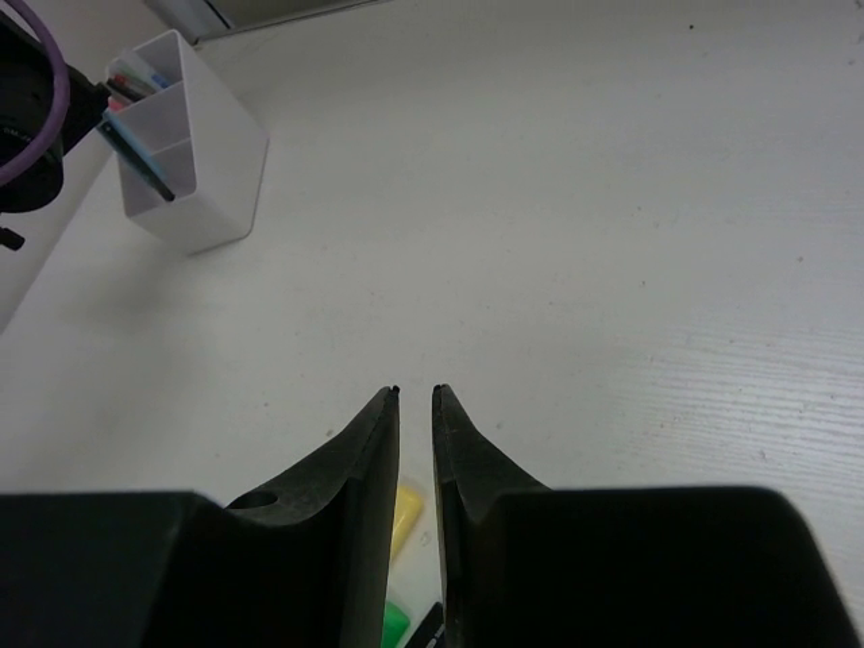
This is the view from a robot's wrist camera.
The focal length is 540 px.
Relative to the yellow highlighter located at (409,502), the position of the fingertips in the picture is higher.
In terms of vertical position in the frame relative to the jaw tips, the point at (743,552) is further down.
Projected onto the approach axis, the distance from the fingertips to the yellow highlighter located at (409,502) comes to 47 mm.
